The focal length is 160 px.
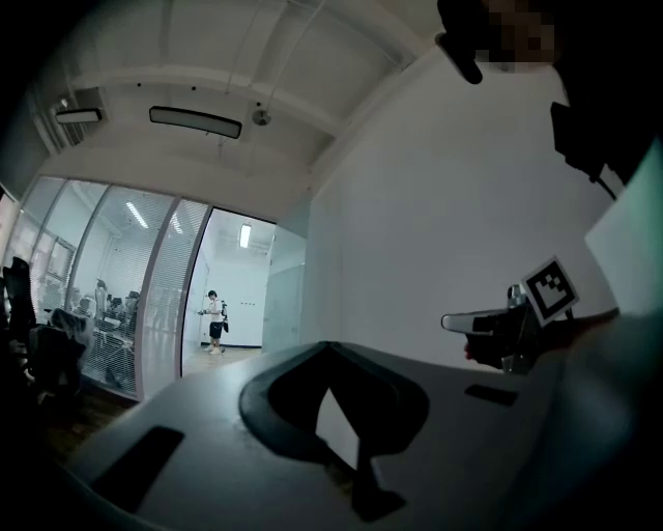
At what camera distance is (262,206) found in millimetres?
1960

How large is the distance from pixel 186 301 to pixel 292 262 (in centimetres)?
122.5

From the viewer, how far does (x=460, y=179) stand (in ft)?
1.547

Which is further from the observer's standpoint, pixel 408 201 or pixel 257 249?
pixel 257 249

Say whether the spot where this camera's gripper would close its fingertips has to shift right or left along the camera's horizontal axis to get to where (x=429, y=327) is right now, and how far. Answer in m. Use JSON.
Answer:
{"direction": "right", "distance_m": 0.359}

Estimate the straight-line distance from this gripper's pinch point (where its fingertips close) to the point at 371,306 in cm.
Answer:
71.6

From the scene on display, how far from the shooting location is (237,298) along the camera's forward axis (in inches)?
179.35

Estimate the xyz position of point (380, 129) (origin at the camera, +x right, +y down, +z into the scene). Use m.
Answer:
(0.400, -1.094, 0.983)

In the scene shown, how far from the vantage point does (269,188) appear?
2091mm

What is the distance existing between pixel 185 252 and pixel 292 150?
7.539 feet

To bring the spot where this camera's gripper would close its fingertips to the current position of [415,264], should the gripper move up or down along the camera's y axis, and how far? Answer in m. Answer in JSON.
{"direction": "up", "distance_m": 0.058}

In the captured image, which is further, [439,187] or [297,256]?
[297,256]

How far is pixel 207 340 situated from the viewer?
370.5 centimetres

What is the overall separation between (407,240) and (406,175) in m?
0.368

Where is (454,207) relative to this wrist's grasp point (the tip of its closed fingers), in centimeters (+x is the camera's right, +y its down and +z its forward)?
(47.1, -27.9, 38.4)

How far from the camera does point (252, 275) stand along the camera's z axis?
4991mm

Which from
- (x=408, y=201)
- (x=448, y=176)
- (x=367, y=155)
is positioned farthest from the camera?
(x=367, y=155)

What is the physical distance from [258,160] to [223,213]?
2.222 metres

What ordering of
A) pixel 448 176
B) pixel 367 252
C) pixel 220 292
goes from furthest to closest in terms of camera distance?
1. pixel 220 292
2. pixel 367 252
3. pixel 448 176

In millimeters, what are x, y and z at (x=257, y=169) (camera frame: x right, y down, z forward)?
(-1116, -1475, 2046)

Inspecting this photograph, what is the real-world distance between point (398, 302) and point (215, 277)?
5328 millimetres

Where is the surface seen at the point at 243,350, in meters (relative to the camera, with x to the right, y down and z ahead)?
(-2.704, 2.631, 4.190)

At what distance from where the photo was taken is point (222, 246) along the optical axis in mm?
4570

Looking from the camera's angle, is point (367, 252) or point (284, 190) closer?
point (367, 252)

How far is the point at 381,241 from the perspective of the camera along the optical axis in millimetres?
806

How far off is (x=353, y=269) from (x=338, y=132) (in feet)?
6.932

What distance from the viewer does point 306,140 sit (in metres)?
2.160
